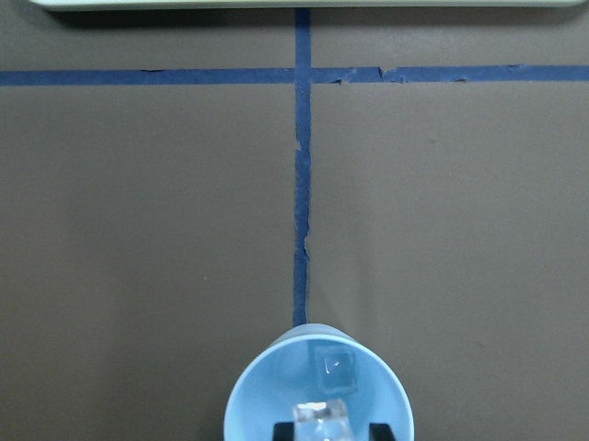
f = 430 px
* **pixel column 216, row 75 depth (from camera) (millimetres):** 266
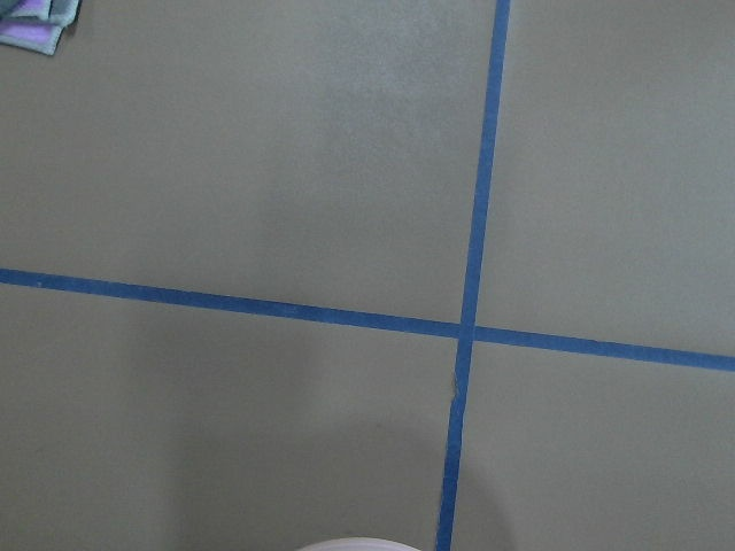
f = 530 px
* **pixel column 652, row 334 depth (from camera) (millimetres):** 364
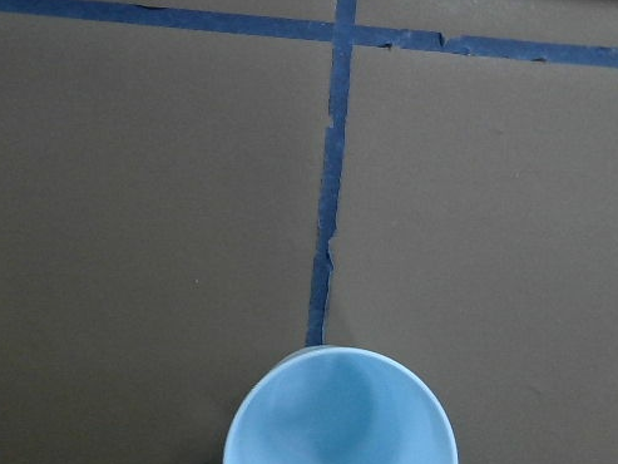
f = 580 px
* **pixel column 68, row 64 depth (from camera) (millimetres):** 276
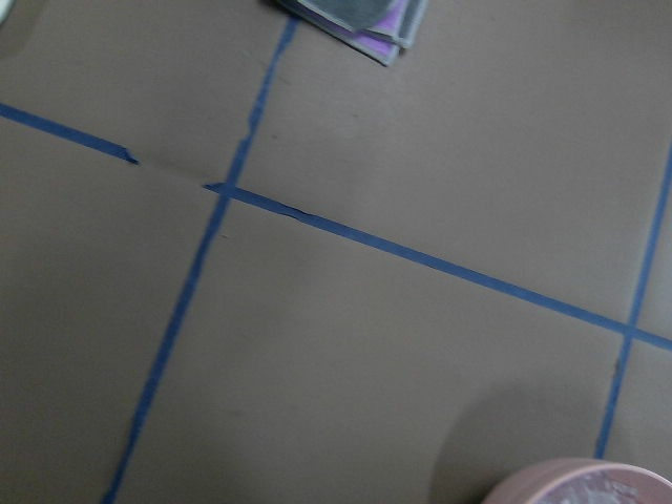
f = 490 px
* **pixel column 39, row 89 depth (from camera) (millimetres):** 384
